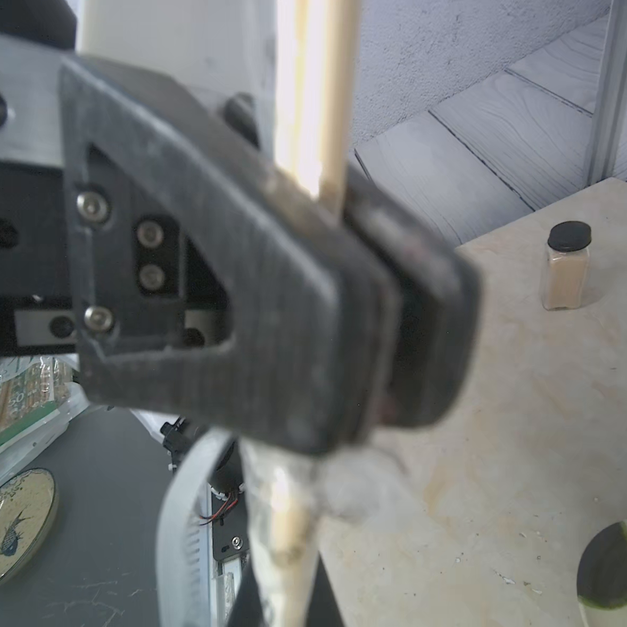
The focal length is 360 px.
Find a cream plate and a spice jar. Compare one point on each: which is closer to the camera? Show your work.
Cream plate: pixel (3, 532), depth ≈ 54.8 cm
Spice jar: pixel (568, 257), depth ≈ 43.3 cm
Compare the depths: 43.3 < 54.8
Closer: spice jar
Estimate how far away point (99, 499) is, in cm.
53.8
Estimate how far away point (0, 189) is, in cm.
7.7
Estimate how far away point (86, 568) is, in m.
0.471
